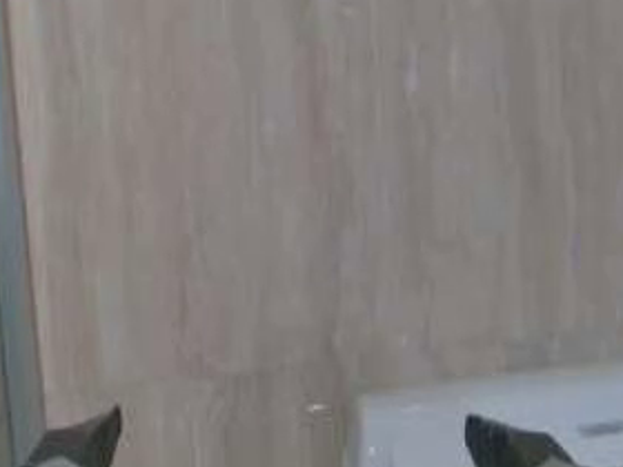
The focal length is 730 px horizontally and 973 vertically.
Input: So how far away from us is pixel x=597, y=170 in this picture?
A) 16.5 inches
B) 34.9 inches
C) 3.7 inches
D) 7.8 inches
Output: B)
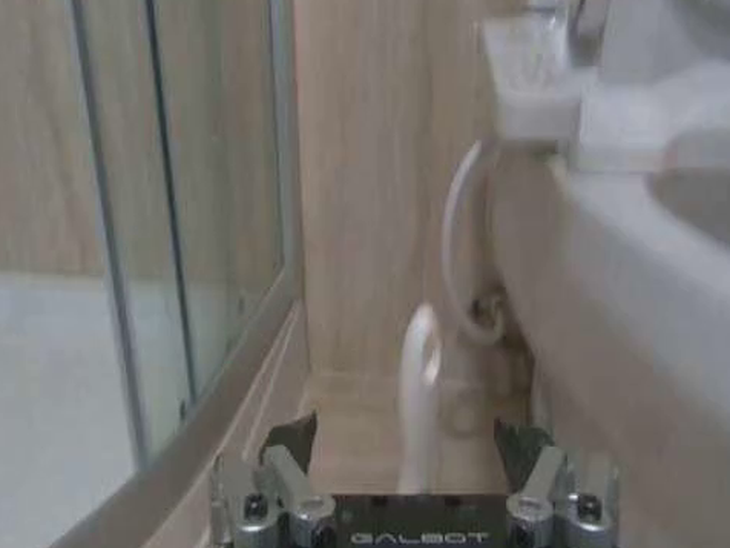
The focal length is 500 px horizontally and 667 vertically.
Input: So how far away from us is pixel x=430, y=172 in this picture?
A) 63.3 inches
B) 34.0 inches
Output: B)
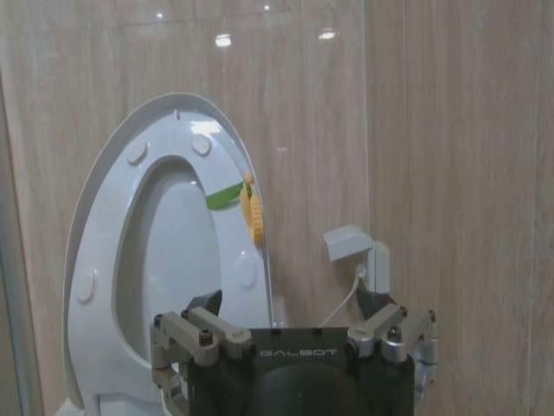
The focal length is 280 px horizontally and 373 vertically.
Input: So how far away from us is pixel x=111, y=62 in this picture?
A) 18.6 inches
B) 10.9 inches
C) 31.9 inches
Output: C)
